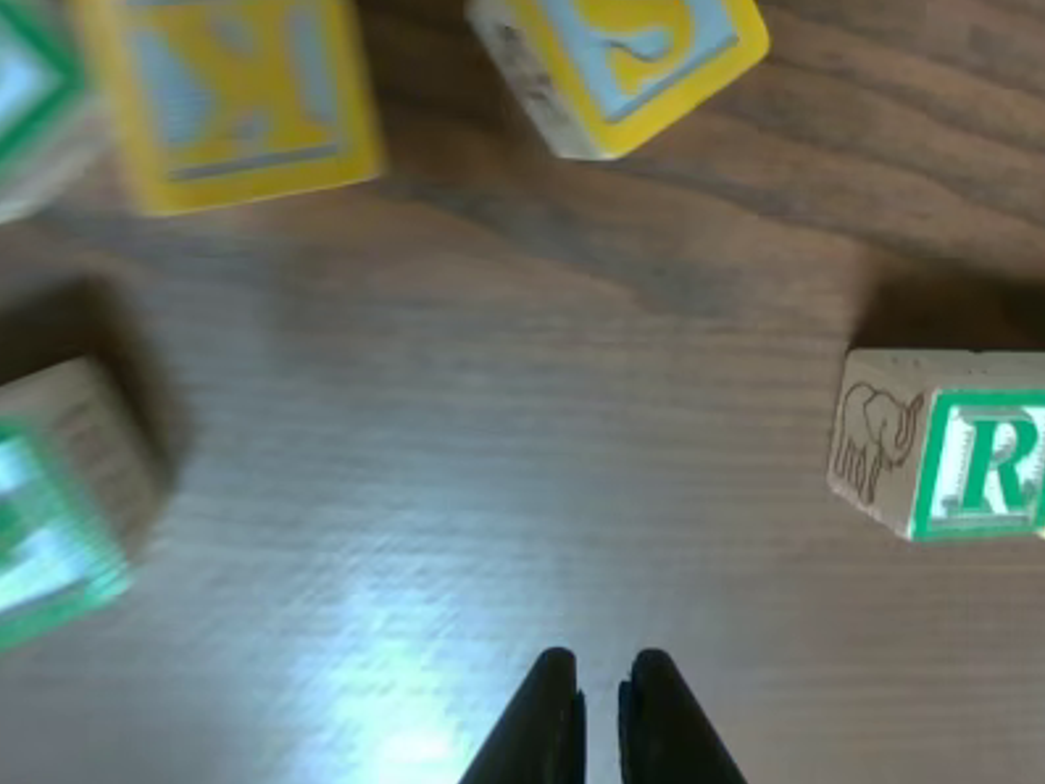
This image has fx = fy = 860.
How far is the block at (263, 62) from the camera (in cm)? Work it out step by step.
Actual span ~ 3.1 cm
Opposite edges: (106, 94), (359, 44)
Span in the image = sqrt((359 - 106)**2 + (94 - 44)**2) = 258 px
Distance from the camera = focal length * actual span / span in the image = 860 * 3.1 / 258 = 10.3 cm
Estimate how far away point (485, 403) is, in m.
0.157
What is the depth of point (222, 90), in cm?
10.6
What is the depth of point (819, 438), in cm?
17.7
